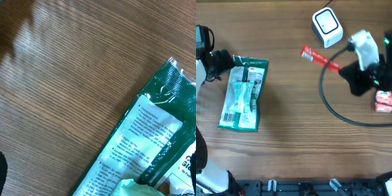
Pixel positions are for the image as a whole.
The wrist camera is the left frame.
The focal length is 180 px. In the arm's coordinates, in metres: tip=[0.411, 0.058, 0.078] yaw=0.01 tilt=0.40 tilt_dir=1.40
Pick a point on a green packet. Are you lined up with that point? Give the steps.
Green packet: pixel (169, 147)
Spot straight below the gripper: (90, 125)
Offset right in the picture ~ 0.079 m
Offset up in the picture ~ -0.019 m
Picture right, in the arm's axes = (cos(yaw), sin(yaw)) = (cos(0.01), sin(0.01)) = (1.000, 0.010)
Picture up, in the arm's axes = (-sin(yaw), cos(yaw)) = (-0.010, 1.000)
Move = offset right * picture right + offset up * picture up = 0.079 * (1.000, 0.010) + (-0.019) * (-0.010, 1.000) = (0.079, -0.018) m
New position = tip + move = (0.411, 0.058) + (0.079, -0.018) = (0.490, 0.040) m
Distance to move = sqrt(0.079**2 + (-0.018)**2) = 0.081 m
Lined up (within 0.02 m)? 0.081 >= 0.02, so no
